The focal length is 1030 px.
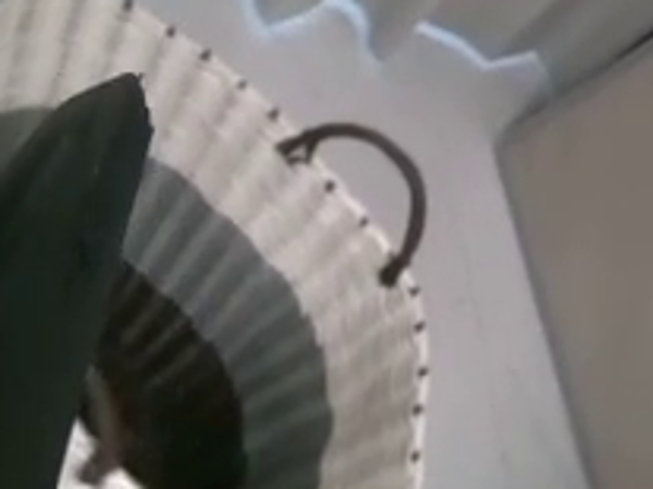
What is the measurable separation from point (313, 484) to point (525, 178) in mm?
853

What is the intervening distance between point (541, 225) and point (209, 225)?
29.86 inches

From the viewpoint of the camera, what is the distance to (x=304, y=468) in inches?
35.80

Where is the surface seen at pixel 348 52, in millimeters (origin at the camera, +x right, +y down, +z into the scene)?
(36, -293, 1541)

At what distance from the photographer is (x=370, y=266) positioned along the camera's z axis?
848 millimetres

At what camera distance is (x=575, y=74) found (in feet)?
5.72

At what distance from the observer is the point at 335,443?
2.901 feet

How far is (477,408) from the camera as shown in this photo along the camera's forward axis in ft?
4.65

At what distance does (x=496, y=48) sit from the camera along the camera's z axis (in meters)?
1.69

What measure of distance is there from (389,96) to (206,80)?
73.5 centimetres

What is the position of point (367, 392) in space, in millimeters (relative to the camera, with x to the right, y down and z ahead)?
(36, 120, 860)

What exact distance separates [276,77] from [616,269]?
1.844ft

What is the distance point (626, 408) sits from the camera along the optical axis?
142.1 centimetres

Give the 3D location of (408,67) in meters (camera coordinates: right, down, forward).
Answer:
(0.130, -0.277, 1.585)

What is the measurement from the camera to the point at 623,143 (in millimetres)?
1465

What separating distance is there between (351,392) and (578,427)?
703 mm

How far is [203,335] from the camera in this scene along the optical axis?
1048 millimetres

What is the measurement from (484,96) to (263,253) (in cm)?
80.8
